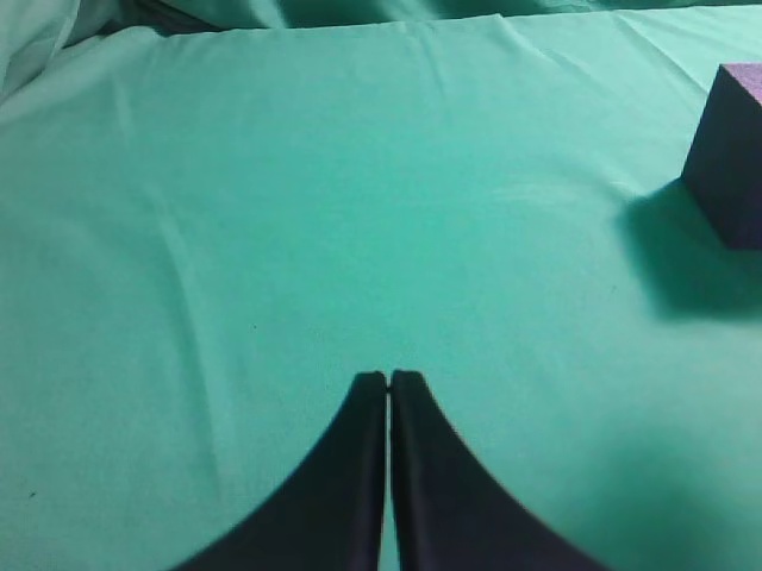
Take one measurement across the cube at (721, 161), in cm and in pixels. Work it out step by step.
Actual size ≈ 10.3 cm
Edge pixels: (721, 64), (721, 240)
Apparent size = 240 - 64 = 176 px
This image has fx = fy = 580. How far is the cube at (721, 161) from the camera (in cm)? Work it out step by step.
Depth = focal length × actual size / apparent size = 580 × 10.3 / 176 = 33.9 cm
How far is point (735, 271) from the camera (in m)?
0.32
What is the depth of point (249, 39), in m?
0.61
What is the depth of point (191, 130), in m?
0.47
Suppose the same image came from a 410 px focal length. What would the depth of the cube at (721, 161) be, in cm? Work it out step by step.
Depth = focal length × actual size / apparent size = 410 × 10.3 / 176 = 24.0 cm
